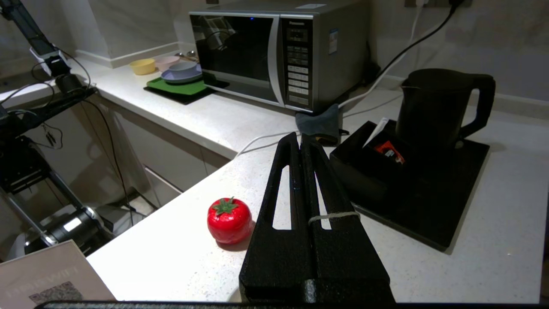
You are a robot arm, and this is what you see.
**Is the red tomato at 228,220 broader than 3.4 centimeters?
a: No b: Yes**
b: Yes

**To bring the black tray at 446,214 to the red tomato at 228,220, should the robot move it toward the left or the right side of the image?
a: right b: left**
b: left

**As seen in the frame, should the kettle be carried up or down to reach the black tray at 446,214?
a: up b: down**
b: down

